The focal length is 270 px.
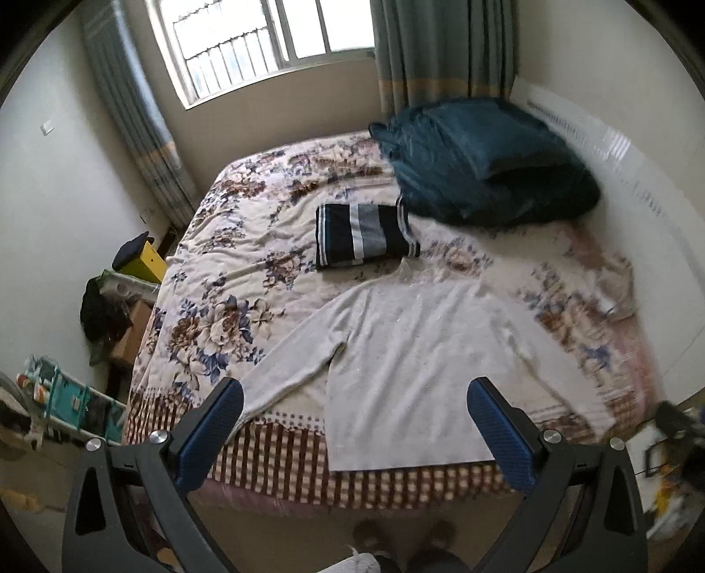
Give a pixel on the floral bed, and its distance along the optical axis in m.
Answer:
(246, 229), 0.807 m

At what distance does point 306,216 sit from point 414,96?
839mm

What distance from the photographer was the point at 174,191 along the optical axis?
4.168 feet

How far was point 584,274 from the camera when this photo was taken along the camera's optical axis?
0.552 m

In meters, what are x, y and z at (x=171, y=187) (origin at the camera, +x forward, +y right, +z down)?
(1.235, -1.075, -0.639)

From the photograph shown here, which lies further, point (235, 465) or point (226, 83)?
point (226, 83)

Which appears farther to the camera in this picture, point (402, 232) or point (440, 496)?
point (402, 232)

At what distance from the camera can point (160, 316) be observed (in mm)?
649

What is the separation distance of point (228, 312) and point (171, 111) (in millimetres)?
1323

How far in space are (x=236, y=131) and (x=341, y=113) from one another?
1.946ft

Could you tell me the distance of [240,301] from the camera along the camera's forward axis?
633mm

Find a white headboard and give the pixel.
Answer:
(638, 221)

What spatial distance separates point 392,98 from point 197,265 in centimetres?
110.9

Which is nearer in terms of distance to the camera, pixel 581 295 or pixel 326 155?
pixel 581 295

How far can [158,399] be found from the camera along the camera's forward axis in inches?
19.27

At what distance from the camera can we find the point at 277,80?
102.6 cm

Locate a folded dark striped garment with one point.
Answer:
(363, 234)

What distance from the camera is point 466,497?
1.111 feet

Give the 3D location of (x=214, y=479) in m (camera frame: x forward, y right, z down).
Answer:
(0.384, -0.272, 0.356)

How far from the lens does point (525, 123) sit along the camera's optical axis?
65.8 centimetres
